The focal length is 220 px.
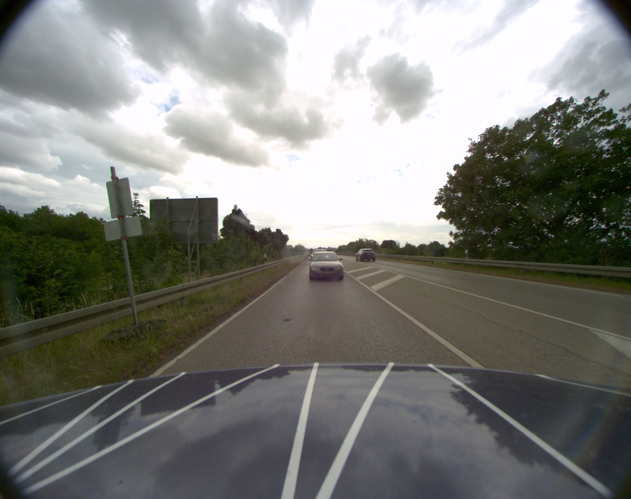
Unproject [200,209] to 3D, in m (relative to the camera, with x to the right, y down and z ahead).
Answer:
(-3.85, -1.39, 7.36)

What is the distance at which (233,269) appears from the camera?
13701 mm

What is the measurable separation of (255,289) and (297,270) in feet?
30.2

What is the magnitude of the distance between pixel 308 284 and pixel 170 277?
223 inches

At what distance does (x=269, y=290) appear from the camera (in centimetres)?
922

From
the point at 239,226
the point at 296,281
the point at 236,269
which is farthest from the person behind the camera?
the point at 239,226

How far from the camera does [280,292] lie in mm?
8770

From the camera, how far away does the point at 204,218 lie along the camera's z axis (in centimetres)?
734

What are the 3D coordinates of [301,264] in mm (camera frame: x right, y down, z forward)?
(-1704, 1431, 25621)

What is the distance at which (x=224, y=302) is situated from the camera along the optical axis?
656 centimetres

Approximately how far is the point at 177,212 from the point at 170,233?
749mm

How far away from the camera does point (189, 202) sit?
730cm

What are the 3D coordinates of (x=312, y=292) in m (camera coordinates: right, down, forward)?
(-0.18, 1.56, 8.52)

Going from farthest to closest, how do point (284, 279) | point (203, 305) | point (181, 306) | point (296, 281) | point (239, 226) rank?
point (239, 226) → point (284, 279) → point (296, 281) → point (203, 305) → point (181, 306)

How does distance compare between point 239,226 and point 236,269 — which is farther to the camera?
point 239,226

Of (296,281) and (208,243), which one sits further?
(296,281)

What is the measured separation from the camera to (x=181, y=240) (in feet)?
24.3

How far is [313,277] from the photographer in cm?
1095

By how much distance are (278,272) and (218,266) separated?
3.91 meters

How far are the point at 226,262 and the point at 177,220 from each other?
15.9 feet

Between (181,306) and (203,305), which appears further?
(203,305)

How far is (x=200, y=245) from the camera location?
737 centimetres

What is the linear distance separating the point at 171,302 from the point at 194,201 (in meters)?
3.78
